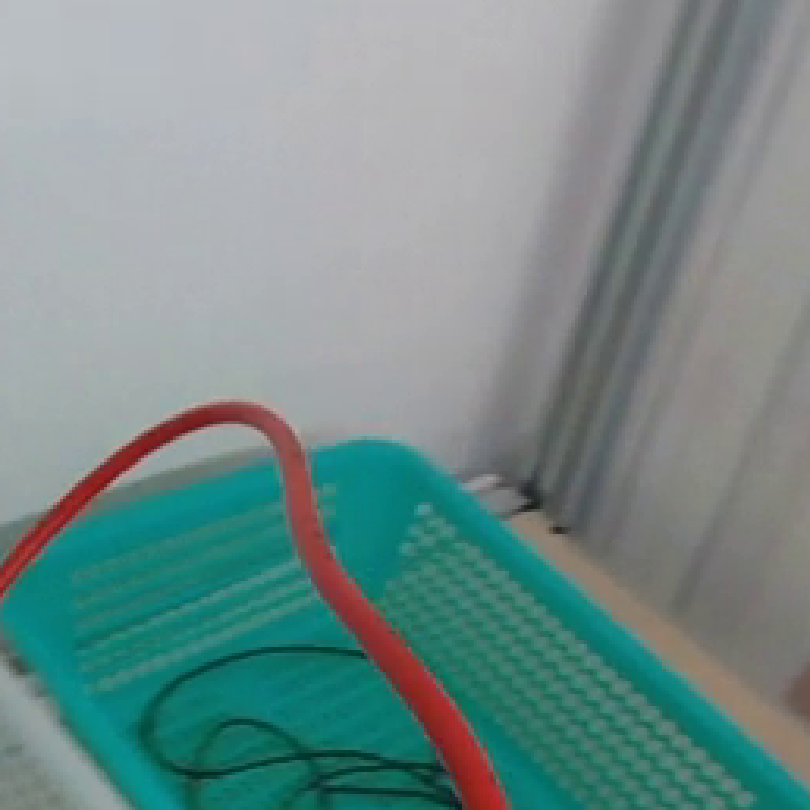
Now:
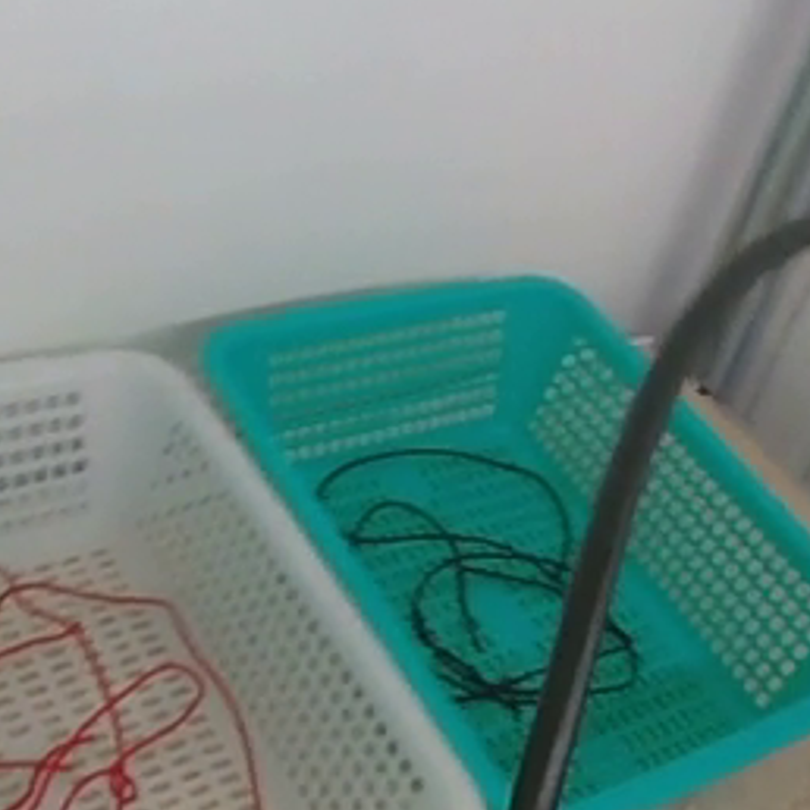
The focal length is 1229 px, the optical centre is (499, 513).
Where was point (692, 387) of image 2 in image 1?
[544, 528]
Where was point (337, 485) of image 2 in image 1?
[166, 708]
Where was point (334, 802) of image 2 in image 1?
out of view
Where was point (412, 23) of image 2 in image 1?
[197, 182]
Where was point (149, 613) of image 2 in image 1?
out of view
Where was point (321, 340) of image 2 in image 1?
[129, 549]
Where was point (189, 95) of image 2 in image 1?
out of view
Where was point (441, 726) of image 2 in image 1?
out of view
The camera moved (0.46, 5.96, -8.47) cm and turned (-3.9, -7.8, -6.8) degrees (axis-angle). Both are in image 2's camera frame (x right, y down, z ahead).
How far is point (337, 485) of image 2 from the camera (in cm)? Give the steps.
In image 1: (166, 708)
Lens distortion: small
With the camera's turn undone = (166, 708) rotated by (3.9, 7.8, 6.8) degrees = (327, 589)
Parallax in y = 589 − 485 = 104 px
Pixels from centre = 589 − 513 = 76 px
Depth = (focal length × move down − pixels from centre × move ahead) ÷ parallax = (1229 × 5.96 − 76 × (-8.47)) ÷ 104 = (7324.84 − (-643.72)) ÷ 104 = 7968.56 ÷ 104 = 76.6 cm
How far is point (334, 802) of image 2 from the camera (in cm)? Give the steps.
In image 1: out of view, so can't triangulate
Depth by eye ≈ 56.7 cm
